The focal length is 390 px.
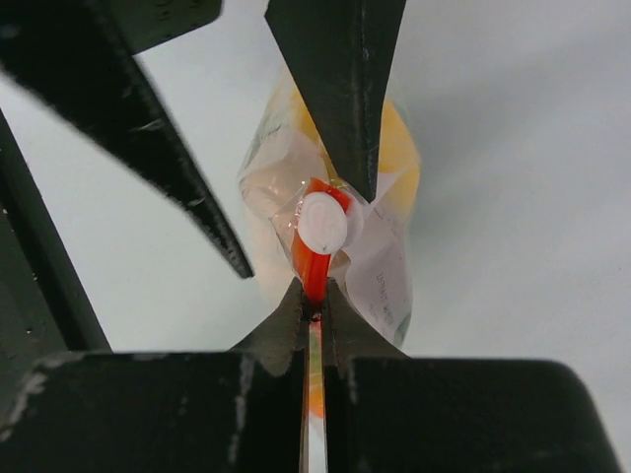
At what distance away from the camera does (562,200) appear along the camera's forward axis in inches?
15.08

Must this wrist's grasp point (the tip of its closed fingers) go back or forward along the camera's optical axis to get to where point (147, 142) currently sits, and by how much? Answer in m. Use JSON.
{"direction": "back", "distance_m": 0.054}

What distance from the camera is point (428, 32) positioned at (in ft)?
1.26

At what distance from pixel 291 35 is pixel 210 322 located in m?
0.33

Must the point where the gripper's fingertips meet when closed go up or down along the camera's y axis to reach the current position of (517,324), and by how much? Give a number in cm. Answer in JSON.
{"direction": "down", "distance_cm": 7.0}

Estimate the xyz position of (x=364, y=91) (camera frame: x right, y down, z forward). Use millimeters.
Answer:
(13, -44, 115)

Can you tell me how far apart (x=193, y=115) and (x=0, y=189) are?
0.22 meters

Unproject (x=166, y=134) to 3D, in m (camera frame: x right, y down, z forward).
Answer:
(-0.039, -0.027, 0.097)

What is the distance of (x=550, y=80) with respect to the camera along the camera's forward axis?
380 mm

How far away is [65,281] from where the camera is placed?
0.41 meters

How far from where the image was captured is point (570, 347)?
15.22 inches

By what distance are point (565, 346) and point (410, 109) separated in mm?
286

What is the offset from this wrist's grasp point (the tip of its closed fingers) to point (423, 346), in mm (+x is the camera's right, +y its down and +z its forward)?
(107, 93, 243)

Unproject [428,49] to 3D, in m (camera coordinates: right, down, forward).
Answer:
(0.109, -0.191, 0.385)

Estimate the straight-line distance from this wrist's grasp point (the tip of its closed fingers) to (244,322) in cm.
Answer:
27.2

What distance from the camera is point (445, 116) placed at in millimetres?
386

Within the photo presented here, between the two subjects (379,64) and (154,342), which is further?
(154,342)

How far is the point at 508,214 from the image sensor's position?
38.6cm

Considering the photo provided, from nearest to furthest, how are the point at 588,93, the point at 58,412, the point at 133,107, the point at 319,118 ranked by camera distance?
1. the point at 58,412
2. the point at 133,107
3. the point at 319,118
4. the point at 588,93

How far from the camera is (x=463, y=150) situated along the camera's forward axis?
0.39 meters

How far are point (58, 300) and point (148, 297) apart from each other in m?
0.10

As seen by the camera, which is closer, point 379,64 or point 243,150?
point 379,64

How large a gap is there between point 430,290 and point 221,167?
248 mm

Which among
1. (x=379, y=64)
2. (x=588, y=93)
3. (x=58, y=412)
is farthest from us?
(x=588, y=93)

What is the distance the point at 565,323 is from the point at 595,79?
246 millimetres

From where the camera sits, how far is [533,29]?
380 millimetres

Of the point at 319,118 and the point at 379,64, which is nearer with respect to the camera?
the point at 379,64
